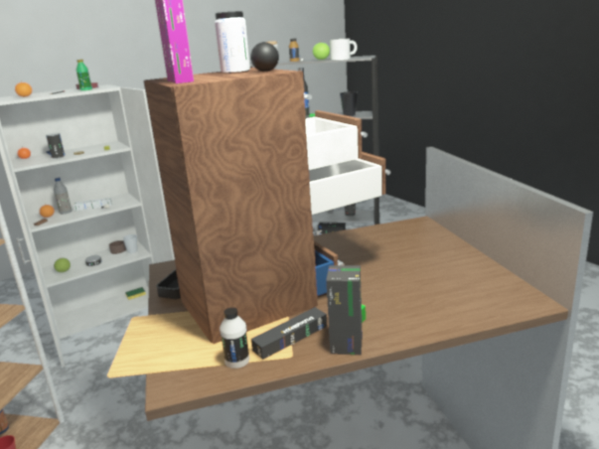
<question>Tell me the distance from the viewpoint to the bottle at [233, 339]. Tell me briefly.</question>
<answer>It's about 1084 mm away.</answer>
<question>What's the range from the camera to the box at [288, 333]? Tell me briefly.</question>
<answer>It's about 1160 mm away.</answer>
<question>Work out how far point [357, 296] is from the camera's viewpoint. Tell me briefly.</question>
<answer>Approximately 1069 mm.</answer>
